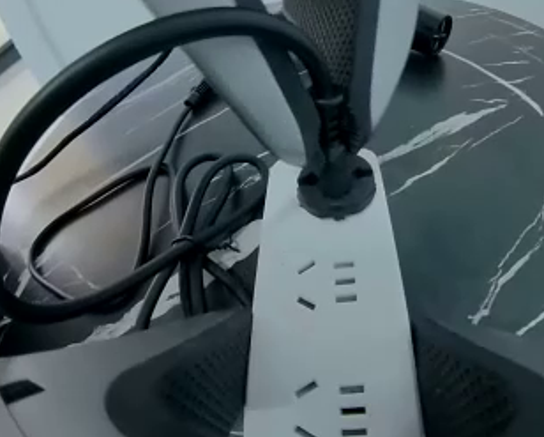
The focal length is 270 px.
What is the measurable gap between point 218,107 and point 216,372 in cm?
22.4

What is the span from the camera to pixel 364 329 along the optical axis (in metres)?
0.086

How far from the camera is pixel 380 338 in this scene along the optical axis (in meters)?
0.082

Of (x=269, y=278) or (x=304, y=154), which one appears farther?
(x=269, y=278)

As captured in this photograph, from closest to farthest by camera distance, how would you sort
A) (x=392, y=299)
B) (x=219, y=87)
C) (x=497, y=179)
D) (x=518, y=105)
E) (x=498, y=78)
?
(x=219, y=87), (x=392, y=299), (x=497, y=179), (x=518, y=105), (x=498, y=78)

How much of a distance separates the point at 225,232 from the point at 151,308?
0.182 ft

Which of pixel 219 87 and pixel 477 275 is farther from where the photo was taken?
pixel 477 275

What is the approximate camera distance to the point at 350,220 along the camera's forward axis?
10.3 cm

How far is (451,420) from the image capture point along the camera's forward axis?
0.054 metres

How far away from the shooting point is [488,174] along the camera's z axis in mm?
122

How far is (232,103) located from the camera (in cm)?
7.0

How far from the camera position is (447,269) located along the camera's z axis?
0.350 ft

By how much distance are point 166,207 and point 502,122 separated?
0.249m

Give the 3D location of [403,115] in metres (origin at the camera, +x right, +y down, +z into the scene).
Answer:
(0.095, -0.075, 0.170)

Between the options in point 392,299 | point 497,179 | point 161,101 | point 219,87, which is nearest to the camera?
point 219,87

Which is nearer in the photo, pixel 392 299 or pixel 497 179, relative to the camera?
pixel 392 299

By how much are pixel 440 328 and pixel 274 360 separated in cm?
5.6

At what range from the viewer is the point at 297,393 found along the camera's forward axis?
0.082 meters

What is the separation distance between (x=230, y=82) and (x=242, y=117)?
0.011 m

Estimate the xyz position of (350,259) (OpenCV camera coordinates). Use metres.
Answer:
(0.029, 0.016, 0.099)

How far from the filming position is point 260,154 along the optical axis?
188 mm

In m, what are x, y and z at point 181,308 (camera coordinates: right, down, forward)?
(-0.049, 0.047, 0.142)

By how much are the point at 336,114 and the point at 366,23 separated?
0.029 meters
